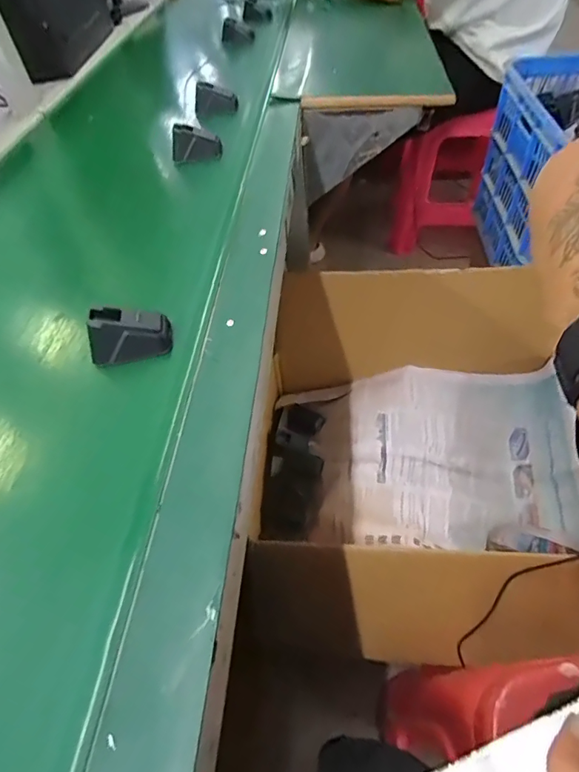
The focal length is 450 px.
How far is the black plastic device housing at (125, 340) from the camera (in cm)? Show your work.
Edge pixels: (87, 335), (173, 335)
True size ≈ 7.4 cm
Apparent size = 173 − 87 = 86 px
Distance = focal length × true size / apparent size = 450 × 7.4 / 86 = 38.7 cm
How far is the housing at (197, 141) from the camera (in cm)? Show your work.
Edge pixels: (172, 144), (222, 144)
True size ≈ 7.1 cm
Apparent size = 222 − 172 = 50 px
Distance = focal length × true size / apparent size = 450 × 7.1 / 50 = 63.9 cm
